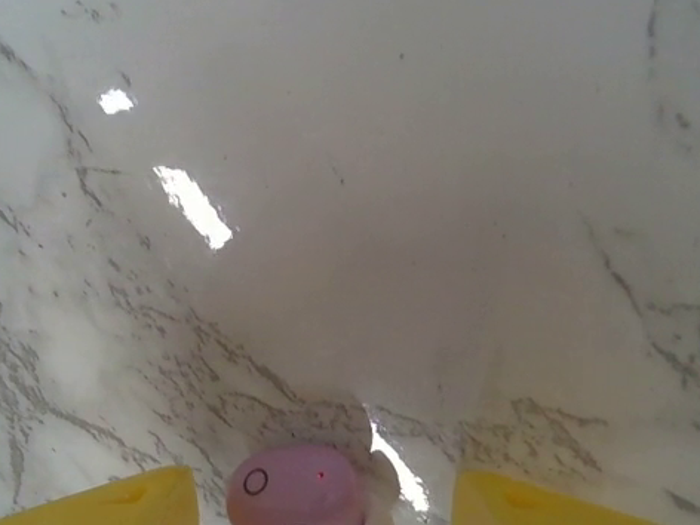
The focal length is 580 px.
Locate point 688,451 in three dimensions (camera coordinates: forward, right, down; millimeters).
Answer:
(86, 50, 28)

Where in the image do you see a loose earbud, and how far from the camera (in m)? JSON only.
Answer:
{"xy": [297, 496], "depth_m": 0.087}

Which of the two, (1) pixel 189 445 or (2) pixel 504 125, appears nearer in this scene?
(2) pixel 504 125

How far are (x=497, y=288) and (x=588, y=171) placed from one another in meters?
0.02

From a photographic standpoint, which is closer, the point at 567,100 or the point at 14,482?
the point at 567,100

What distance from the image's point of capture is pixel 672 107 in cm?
7.1

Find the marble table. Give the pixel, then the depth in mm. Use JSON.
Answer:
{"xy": [367, 134], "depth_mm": 78}

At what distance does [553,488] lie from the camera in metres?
0.09

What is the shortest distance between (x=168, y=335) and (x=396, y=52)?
5.6 cm

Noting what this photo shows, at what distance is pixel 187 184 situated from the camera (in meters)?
0.08

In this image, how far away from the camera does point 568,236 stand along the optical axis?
7.8 cm

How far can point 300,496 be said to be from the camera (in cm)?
8.7

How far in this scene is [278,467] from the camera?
0.09 meters

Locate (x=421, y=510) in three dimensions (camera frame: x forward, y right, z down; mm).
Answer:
(97, 12, 42)

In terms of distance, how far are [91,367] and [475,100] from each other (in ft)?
0.25

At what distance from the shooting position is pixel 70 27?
0.08 meters

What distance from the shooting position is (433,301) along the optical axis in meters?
0.09
